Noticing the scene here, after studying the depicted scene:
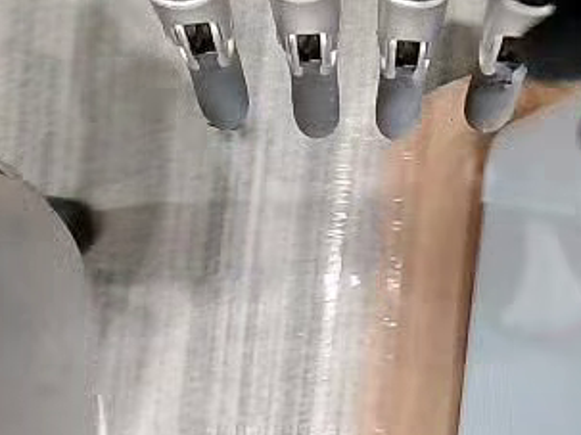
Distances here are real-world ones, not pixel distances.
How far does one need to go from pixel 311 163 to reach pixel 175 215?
15.2 cm

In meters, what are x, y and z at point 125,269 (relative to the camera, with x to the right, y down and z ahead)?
(-0.159, 0.052, 0.588)

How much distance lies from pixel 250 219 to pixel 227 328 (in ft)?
0.383

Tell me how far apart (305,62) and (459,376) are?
1.459 ft

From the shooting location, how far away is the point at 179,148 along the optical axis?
1.963ft

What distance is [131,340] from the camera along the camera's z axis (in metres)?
0.590

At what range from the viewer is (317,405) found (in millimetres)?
637

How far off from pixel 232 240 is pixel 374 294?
0.564ft

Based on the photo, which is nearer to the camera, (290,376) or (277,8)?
(277,8)

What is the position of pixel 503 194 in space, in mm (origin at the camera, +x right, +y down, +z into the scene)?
(184, -20, 482)

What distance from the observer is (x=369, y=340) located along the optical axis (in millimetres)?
649

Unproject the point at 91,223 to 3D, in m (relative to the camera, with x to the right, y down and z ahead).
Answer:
(-0.190, 0.006, 0.582)

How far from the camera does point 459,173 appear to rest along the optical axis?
1.830 feet

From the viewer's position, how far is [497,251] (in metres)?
0.483

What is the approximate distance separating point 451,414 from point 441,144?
0.885ft

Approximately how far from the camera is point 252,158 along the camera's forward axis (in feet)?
2.013

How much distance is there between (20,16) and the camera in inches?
22.58

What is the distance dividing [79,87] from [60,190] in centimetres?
10.1

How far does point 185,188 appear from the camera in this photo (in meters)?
0.599
